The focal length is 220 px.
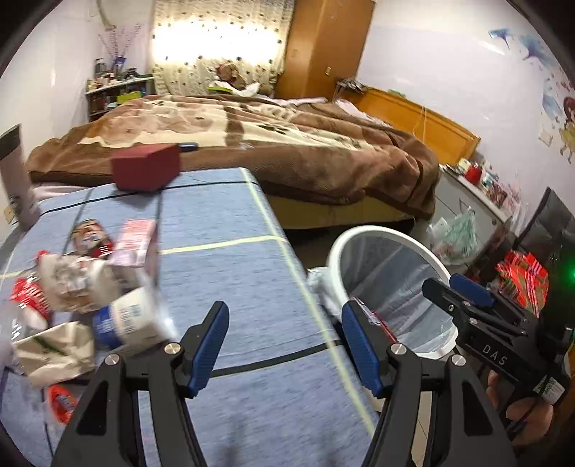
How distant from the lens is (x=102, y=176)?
1.319ft

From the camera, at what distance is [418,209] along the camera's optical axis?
895 mm

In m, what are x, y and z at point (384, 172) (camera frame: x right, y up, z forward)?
(0.377, 0.287, 0.741)

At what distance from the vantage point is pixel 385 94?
131.6 centimetres

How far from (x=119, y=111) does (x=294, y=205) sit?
1.179 metres

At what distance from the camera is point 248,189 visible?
0.371m

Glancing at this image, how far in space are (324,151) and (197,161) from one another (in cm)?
41.5

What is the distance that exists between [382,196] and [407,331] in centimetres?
59.8

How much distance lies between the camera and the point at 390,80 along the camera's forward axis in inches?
50.65

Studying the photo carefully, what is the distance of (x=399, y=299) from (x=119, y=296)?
1.433 ft

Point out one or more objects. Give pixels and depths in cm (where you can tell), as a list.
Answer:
- white yogurt cup [132,319]: 13.5 cm
- brown blanket [287,143]
- blue tablecloth [234,272]: 24.4 cm
- dark red box [145,168]: 27.7 cm
- pink carton [132,240]: 18.2 cm
- dark chair [550,230]

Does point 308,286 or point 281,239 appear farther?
point 281,239

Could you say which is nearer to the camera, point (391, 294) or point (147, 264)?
point (147, 264)

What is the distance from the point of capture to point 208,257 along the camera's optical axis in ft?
0.828

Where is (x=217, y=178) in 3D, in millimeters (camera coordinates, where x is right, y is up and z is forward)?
(-123, 131, 382)

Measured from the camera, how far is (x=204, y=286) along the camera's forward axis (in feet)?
0.734

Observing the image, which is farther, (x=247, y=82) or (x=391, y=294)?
(x=247, y=82)

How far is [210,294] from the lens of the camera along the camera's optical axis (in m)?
0.219
